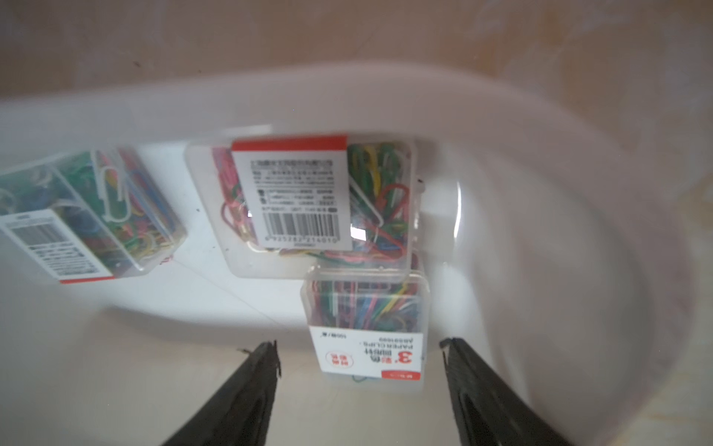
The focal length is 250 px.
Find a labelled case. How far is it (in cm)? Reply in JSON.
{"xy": [87, 216], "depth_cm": 9.8}
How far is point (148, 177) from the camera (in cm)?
11.0
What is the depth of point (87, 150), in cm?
9.6
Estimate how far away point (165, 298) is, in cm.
15.5
